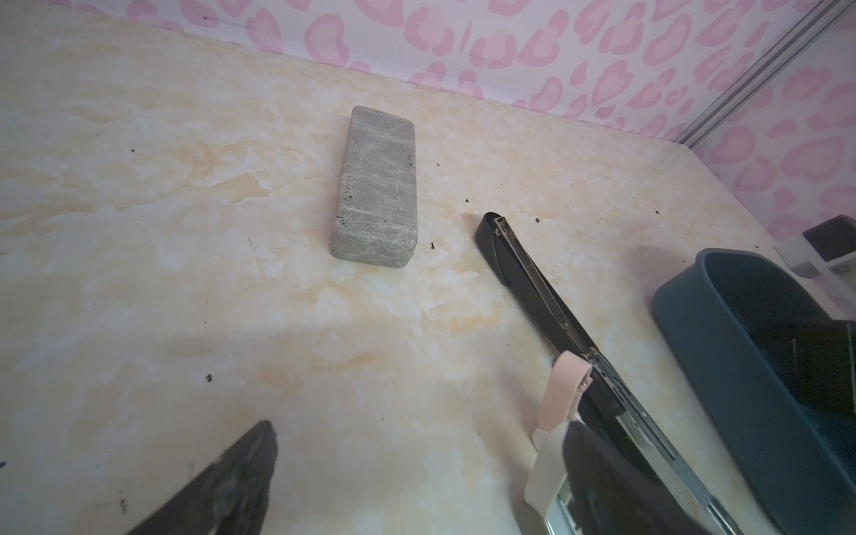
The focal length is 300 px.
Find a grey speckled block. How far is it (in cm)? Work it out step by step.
Pixel: (376, 212)
Endpoints: (340, 181), (416, 193)
Size in the image = sqrt((416 - 340)**2 + (193 - 181)**2) = 77 px
Actual size ~ 6.4 cm
Depth = focal length * actual size / size in the image = 300 * 6.4 / 77 = 24.9 cm
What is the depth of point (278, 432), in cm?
17.3
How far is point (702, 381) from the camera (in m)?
0.276
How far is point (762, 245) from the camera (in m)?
0.506
